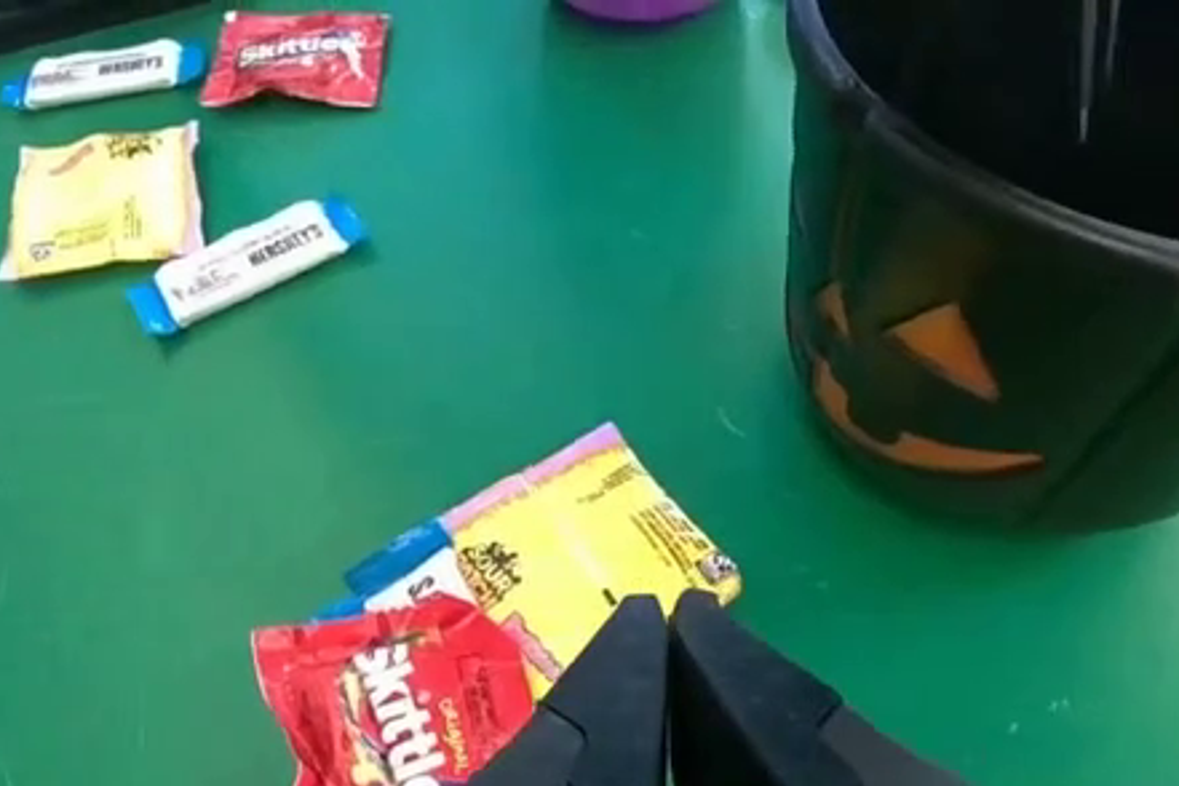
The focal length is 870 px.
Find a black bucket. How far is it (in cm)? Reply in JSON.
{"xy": [1094, 252], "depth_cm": 15.5}
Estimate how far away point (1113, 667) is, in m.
0.25
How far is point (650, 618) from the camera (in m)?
0.10
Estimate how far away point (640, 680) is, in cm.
8.0
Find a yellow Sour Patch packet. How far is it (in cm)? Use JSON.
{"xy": [108, 191], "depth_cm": 36.6}
